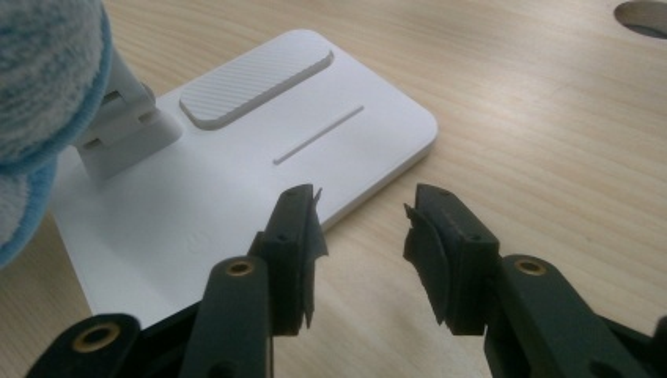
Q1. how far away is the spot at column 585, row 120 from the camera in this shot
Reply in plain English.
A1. The spot at column 585, row 120 appears at a camera distance of 183 mm.

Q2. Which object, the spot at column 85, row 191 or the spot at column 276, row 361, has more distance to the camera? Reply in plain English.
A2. For the spot at column 85, row 191 versus the spot at column 276, row 361, the deeper object is the spot at column 85, row 191.

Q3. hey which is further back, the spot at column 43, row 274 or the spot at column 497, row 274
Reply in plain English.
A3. Comparing how far the spot at column 43, row 274 and the spot at column 497, row 274 are from the camera, the farther is the spot at column 43, row 274.

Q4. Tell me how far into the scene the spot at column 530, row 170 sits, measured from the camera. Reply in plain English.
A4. Relative to the camera, the spot at column 530, row 170 sits at a depth of 167 mm.

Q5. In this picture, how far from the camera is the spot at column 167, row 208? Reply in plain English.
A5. Measured from the camera, the spot at column 167, row 208 is 151 mm away.

